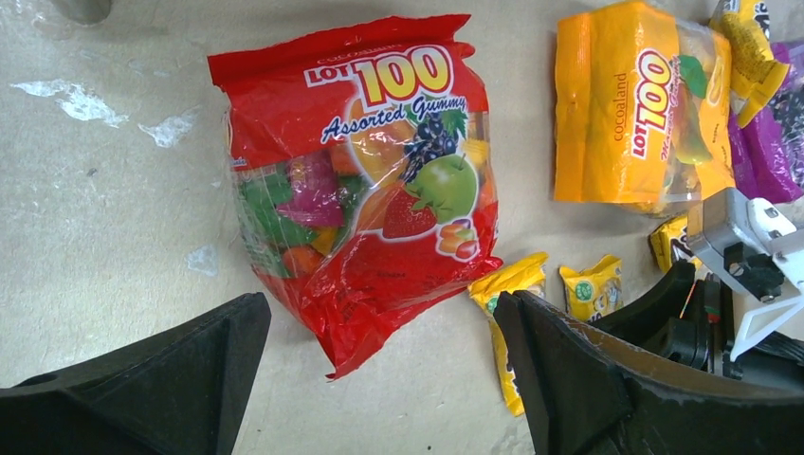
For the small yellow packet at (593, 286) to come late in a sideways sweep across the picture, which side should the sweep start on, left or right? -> left
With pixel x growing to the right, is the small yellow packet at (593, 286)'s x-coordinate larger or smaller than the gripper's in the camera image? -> larger
